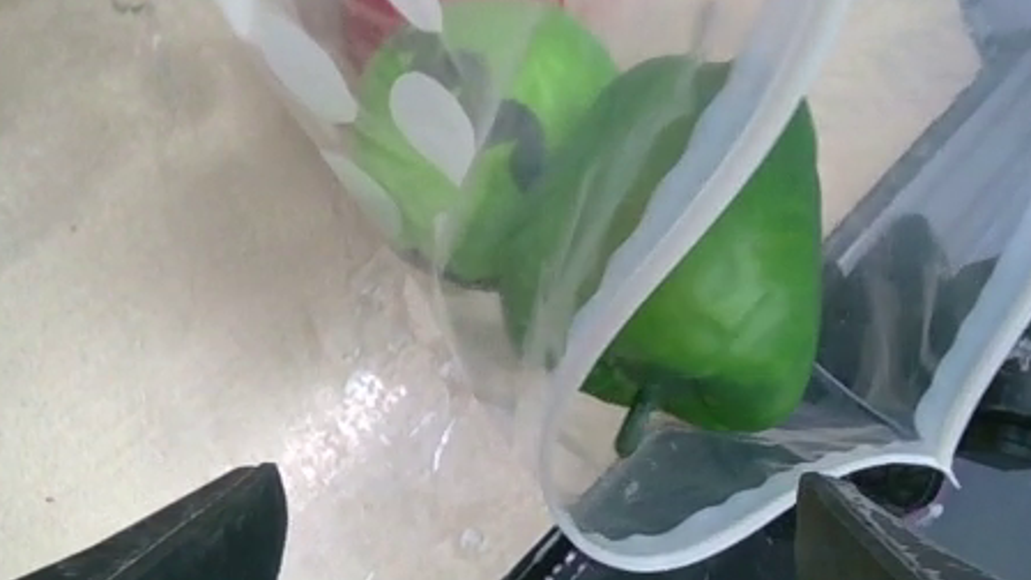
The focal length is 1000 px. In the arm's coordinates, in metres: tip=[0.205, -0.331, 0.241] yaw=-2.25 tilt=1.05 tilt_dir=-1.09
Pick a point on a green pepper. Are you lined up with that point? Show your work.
Green pepper: pixel (723, 281)
Spot straight below the gripper: (173, 436)
Gap right in the image ≈ 0.059 m
Gap up in the image ≈ 0.037 m
Image right, in the arm's axes = (cos(yaw), sin(yaw)) = (cos(-2.25), sin(-2.25)) = (-0.628, -0.778)
Image up, in the arm's axes = (-sin(yaw), cos(yaw)) = (0.778, -0.628)
Move = gap right · image right + gap up · image up = 0.059 · (-0.628, -0.778) + 0.037 · (0.778, -0.628) = (-0.008, -0.069) m
New position = tip + move = (0.205, -0.331) + (-0.008, -0.069) = (0.197, -0.400) m
Length of the move = √((-0.008)² + (-0.069)²) = 0.069 m
Lined up (within 0.02 m)? 0.069 ≥ 0.02, so no
